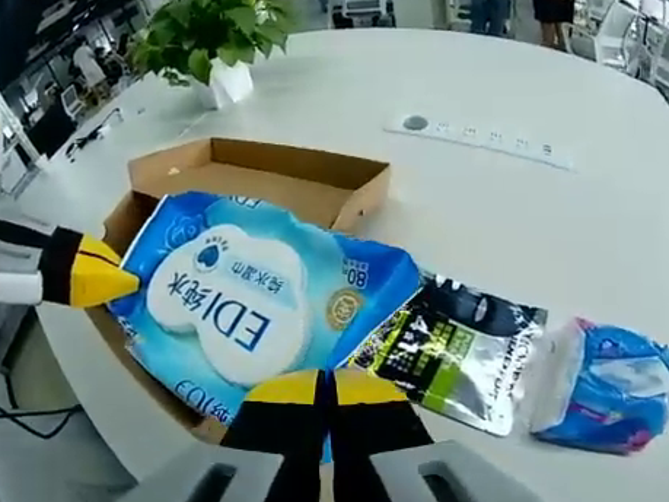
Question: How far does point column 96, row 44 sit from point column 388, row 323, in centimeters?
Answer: 693.5 cm.

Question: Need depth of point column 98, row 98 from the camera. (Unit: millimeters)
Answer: 3708 mm.

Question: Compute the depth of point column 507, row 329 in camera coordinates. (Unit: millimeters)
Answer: 239 mm.

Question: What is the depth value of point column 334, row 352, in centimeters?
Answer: 12.2 cm.

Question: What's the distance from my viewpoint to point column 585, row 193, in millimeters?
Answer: 299 mm.

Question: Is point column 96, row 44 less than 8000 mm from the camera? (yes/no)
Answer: Yes.

